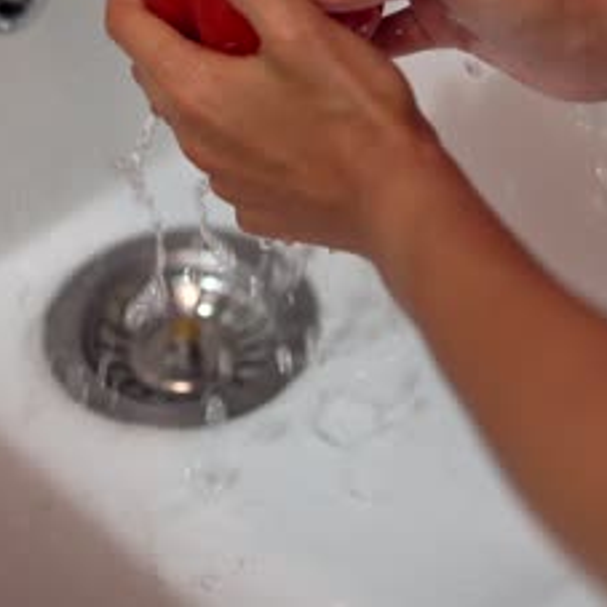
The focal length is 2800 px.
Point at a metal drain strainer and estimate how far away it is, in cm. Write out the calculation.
Location: (180, 330)
Edges: (46, 346), (316, 314)
Span in pixels = sqrt((316 - 46)^2 + (346 - 314)^2) = 272 px
Physical span ≈ 11.0 cm
Depth = focal length * physical span / span in pixels = 2800 * 11.0 / 272 = 113.2 cm
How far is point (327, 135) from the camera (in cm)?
87.4
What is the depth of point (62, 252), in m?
1.155
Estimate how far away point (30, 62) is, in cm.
112.3
